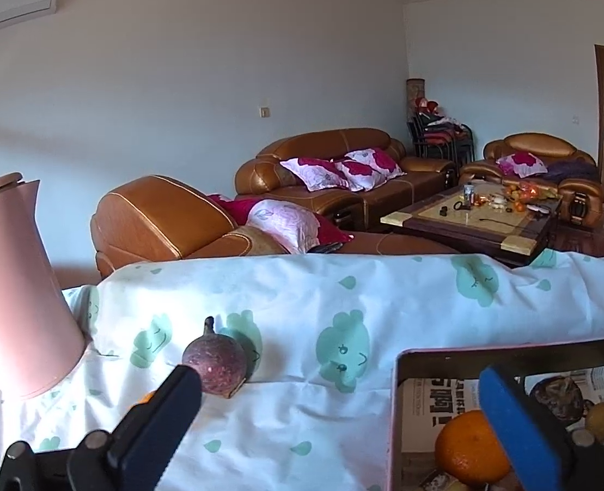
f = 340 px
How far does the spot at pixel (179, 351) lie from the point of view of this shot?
Approximately 0.28 m.
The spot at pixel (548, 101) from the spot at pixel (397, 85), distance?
Straight line: 1.99 m.
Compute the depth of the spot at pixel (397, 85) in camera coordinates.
Estimated at 3.96 m.
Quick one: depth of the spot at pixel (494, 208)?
Approximately 1.65 m.
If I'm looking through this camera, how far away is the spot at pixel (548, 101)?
Estimated at 2.93 m.
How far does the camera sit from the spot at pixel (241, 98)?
Estimated at 2.57 m.
